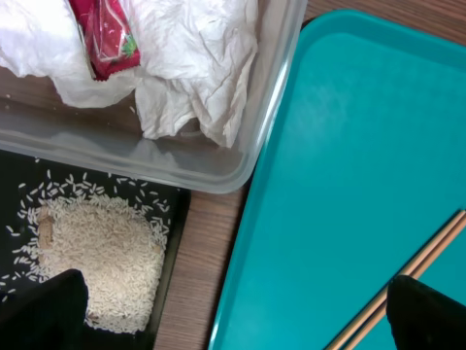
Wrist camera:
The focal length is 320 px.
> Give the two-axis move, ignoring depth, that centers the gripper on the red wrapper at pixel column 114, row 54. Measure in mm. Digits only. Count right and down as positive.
[-87, -51]
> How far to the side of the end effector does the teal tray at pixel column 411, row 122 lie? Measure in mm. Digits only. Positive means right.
158
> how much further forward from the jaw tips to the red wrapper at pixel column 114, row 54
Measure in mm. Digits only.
163
